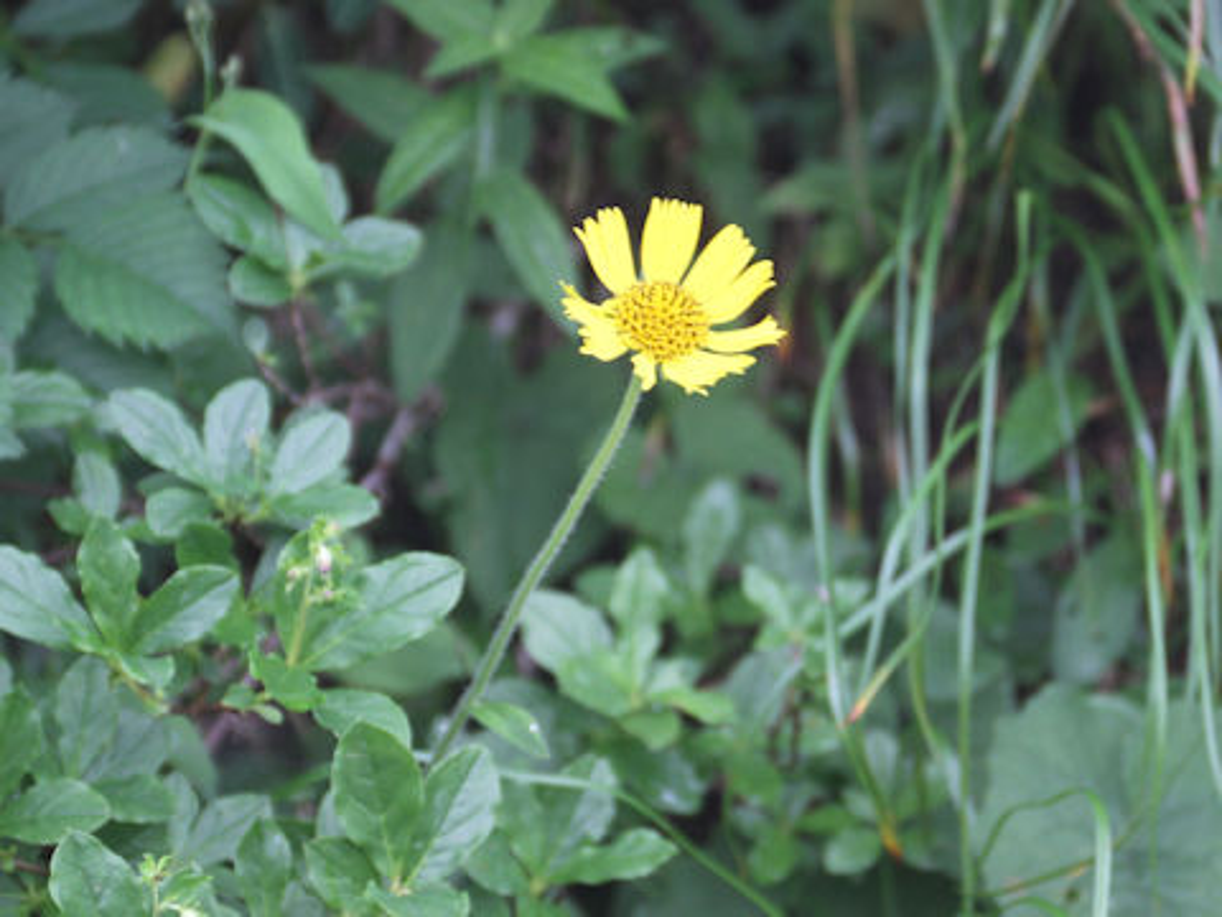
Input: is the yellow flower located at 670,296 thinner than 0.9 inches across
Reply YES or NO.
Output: NO
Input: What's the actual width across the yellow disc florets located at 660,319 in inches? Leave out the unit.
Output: 0.6
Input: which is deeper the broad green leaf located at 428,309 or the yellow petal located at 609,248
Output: broad green leaf
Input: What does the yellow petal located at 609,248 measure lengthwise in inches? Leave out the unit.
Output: 0.5
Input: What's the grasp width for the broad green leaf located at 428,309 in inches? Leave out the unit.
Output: 0.7
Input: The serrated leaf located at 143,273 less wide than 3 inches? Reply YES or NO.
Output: YES
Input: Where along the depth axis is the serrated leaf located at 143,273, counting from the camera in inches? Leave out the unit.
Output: 15.1
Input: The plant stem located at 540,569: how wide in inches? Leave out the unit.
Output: 0.1
